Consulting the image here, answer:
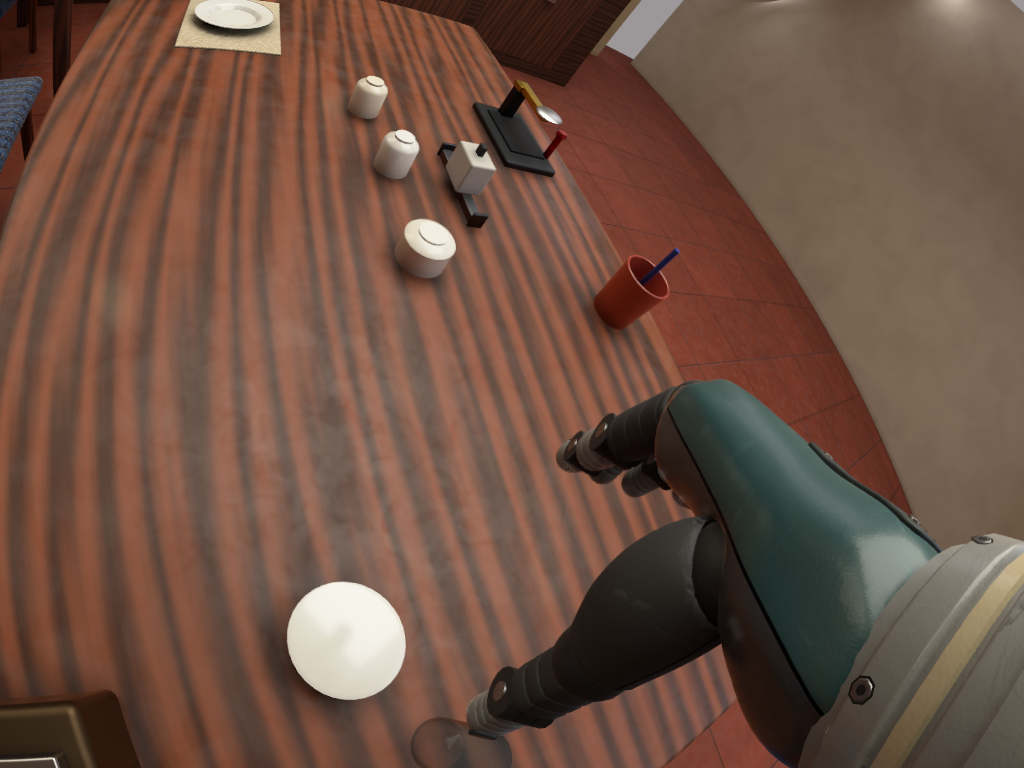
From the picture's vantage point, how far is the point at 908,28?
8.947 ft

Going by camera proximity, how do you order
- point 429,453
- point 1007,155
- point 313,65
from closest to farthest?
point 429,453 → point 313,65 → point 1007,155

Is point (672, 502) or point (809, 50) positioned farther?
point (809, 50)

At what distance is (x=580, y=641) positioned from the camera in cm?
10.5

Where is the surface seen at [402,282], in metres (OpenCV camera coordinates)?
(-0.146, -0.135, 0.654)

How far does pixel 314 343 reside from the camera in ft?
1.779

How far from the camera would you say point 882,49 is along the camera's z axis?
3004mm

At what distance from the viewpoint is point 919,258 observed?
10.493 feet

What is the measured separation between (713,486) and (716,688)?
26.74 inches

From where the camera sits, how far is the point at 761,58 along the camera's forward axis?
13.223ft

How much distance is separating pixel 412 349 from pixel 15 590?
20.33 inches

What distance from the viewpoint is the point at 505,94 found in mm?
1132

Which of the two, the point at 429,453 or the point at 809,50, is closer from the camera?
the point at 429,453

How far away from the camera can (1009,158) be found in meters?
2.341

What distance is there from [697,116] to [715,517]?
19.446 ft

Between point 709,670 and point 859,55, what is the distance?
5.251m

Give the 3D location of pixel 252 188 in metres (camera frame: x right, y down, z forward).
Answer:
(-0.358, -0.269, 0.597)

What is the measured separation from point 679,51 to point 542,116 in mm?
5509

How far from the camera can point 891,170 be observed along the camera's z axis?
3.259m

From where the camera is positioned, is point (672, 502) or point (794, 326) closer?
point (672, 502)

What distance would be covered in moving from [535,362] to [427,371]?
0.558 feet

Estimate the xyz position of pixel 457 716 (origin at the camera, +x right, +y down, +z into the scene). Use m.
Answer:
(-0.053, 0.324, 0.417)

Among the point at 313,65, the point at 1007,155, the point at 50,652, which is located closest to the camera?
the point at 50,652
